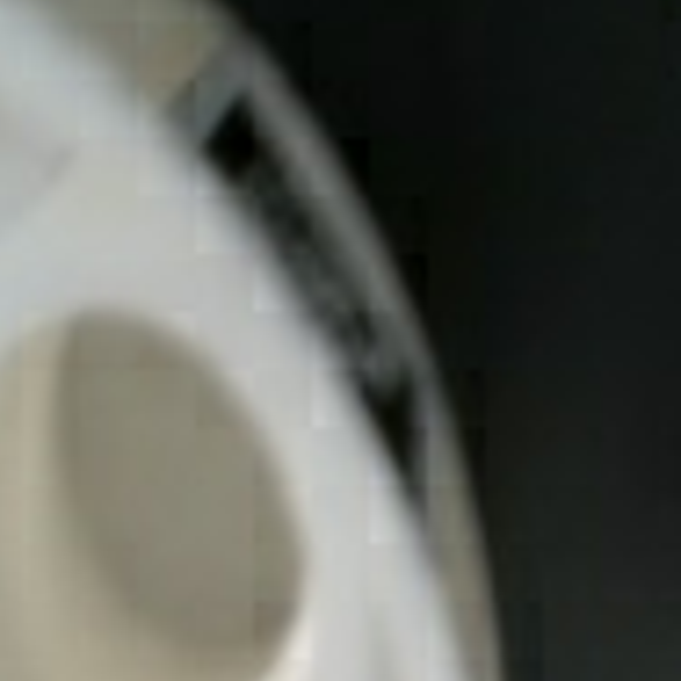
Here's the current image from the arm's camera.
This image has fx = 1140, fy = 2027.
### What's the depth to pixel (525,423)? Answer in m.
0.106 meters

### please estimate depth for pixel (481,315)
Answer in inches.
4.1 inches

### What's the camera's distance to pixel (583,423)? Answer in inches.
4.2 inches

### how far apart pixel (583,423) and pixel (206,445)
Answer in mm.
35 millimeters

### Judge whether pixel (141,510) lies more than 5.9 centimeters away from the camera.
yes

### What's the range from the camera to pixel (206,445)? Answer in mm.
109 millimeters

